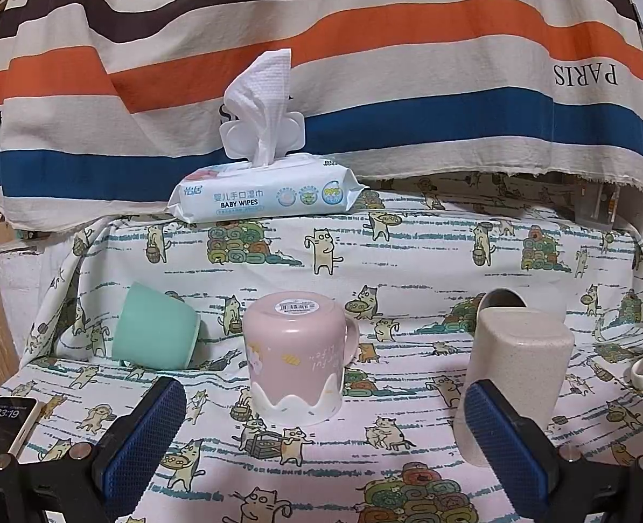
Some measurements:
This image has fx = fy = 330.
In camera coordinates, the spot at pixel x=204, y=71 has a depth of 350 millimetres.
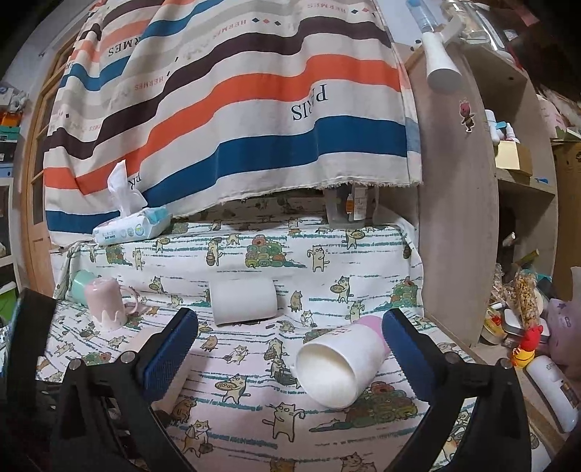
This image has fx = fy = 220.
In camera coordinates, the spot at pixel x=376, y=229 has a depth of 411 millimetres.
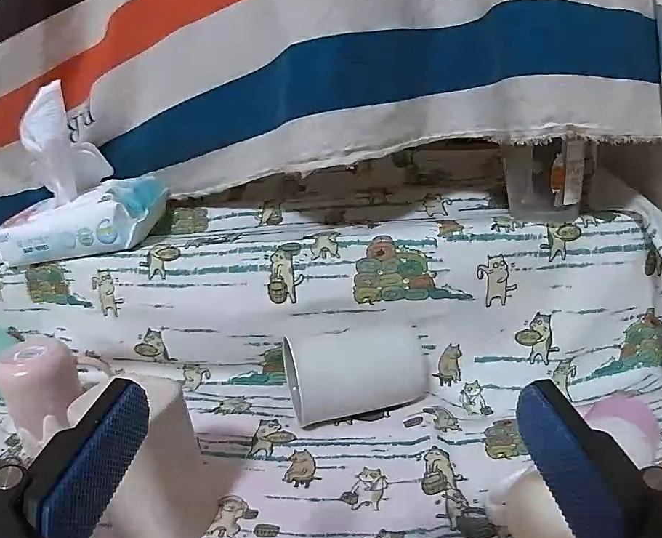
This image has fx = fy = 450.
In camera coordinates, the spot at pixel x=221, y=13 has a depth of 388 millimetres.
